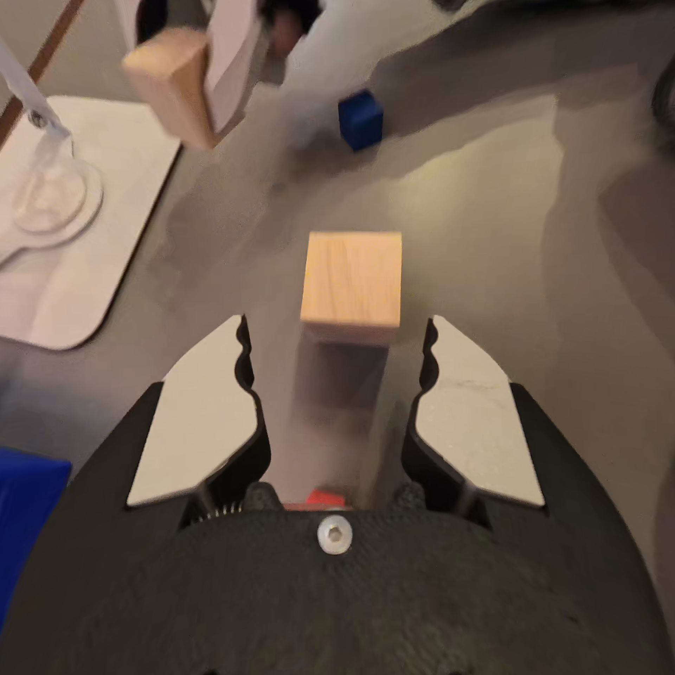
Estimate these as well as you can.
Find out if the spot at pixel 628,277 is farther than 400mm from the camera No.
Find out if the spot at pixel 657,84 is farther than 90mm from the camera Yes.
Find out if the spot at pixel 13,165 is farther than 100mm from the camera Yes.
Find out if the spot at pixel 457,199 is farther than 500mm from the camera No.
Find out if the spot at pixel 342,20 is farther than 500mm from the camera No.
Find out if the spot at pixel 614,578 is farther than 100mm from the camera No.
